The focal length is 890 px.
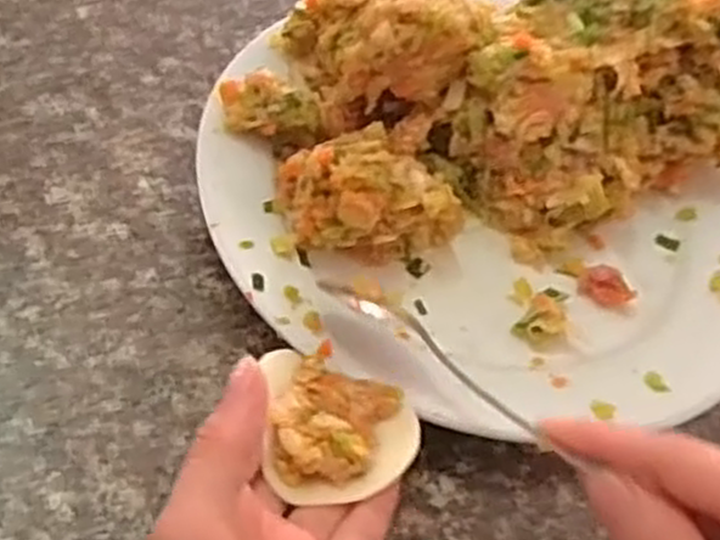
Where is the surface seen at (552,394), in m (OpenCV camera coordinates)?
(0.070, 0.049, 0.378)

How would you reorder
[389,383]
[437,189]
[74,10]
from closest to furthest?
[389,383] < [437,189] < [74,10]

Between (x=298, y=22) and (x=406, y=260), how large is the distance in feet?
0.43

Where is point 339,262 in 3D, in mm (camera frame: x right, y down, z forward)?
(-11, -3, 398)

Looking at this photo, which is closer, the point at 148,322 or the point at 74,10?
the point at 148,322

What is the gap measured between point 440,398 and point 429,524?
0.05 meters

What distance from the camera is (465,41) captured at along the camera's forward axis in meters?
0.40

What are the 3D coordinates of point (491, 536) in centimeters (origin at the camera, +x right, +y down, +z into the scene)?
(4.6, 10.1, 36.1)

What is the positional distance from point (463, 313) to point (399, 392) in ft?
0.24

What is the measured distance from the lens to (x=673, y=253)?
0.45m

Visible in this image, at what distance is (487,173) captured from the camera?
16.48 inches

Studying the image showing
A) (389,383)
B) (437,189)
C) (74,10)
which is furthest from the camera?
(74,10)

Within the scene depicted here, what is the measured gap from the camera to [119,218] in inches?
15.74

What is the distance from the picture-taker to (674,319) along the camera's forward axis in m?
0.42

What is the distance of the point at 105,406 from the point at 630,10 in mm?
278

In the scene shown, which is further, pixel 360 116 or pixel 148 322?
pixel 360 116

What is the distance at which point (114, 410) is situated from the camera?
34.6 cm

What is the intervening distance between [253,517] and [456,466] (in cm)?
10.3

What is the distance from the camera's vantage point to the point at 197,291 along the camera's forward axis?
38.6cm

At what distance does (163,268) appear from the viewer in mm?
389

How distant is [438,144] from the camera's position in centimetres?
42.0

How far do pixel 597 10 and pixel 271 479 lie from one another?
0.821 ft
